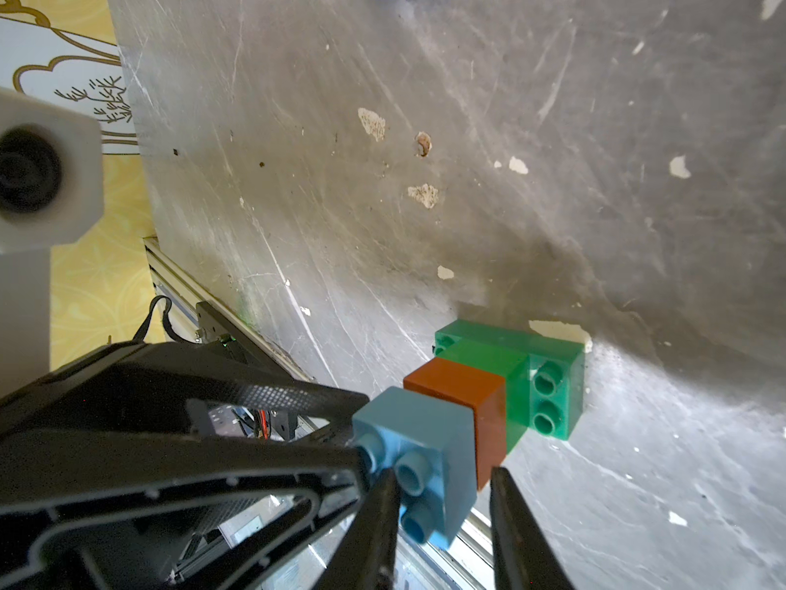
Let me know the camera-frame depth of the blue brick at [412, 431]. about 9.5 centimeters
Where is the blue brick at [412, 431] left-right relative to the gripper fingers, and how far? 0.8 centimeters to the left
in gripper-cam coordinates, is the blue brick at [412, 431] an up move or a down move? up
